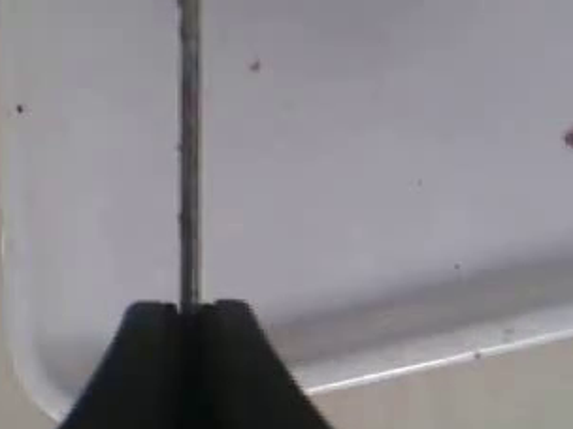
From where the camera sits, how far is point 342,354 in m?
0.223

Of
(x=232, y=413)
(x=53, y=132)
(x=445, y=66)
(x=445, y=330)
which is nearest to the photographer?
(x=232, y=413)

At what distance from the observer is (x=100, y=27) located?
27.8 centimetres

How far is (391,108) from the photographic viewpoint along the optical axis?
0.806 feet

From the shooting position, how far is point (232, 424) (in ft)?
0.292

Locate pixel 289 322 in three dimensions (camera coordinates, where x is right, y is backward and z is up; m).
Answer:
(0.000, -0.231, -0.026)

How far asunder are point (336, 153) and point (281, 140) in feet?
0.051

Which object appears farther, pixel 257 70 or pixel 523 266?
pixel 257 70

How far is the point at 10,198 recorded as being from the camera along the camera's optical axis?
0.263 meters

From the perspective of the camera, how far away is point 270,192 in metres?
0.246

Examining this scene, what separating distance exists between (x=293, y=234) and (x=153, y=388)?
147 mm

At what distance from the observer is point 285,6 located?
26.4 cm

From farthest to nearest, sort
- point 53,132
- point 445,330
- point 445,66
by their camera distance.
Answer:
1. point 53,132
2. point 445,66
3. point 445,330

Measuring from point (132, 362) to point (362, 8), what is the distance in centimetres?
17.9

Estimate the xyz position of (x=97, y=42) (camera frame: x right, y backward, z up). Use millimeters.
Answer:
(-58, -276, 52)

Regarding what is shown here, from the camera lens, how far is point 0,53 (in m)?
0.283

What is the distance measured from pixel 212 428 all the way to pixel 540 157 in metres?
0.158

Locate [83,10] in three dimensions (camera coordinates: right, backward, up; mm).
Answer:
(-63, -282, 64)

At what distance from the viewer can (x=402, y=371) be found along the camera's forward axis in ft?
0.732

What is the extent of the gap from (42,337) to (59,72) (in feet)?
0.270

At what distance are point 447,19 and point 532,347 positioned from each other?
8.7 centimetres

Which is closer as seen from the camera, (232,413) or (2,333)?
(232,413)

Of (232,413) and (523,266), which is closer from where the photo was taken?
(232,413)
